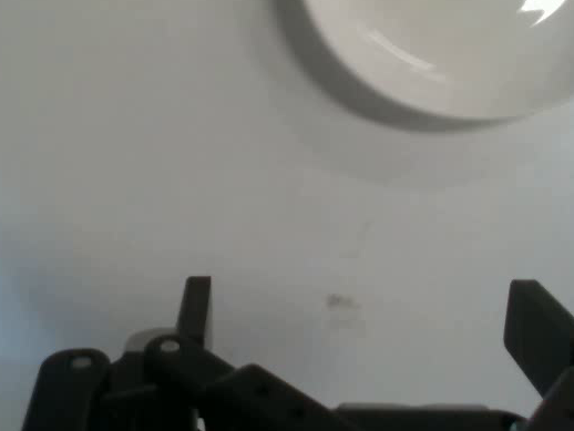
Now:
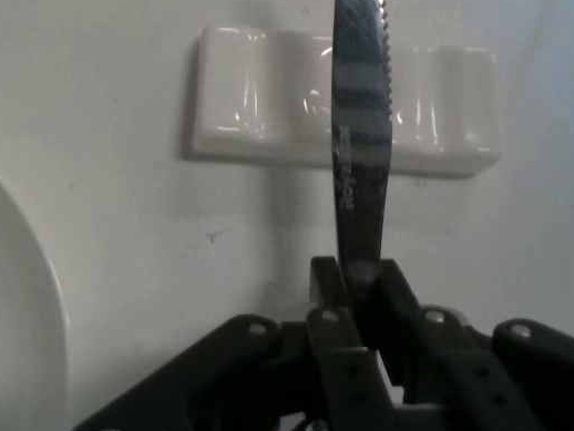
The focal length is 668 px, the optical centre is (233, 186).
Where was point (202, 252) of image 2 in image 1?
out of view
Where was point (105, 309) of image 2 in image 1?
out of view
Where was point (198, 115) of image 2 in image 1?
out of view
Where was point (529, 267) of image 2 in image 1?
out of view
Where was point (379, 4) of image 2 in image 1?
out of view
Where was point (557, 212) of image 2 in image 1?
out of view
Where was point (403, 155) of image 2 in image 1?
out of view
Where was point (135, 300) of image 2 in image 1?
out of view
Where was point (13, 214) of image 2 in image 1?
out of view
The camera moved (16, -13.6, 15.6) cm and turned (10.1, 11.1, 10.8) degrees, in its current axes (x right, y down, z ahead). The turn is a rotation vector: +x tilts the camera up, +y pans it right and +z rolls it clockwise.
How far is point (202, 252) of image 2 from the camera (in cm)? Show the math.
Match in image 1: out of view, so can't triangulate
Depth ≈ 22.7 cm
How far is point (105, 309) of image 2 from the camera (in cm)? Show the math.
Match in image 1: out of view, so can't triangulate
Depth ≈ 22.1 cm
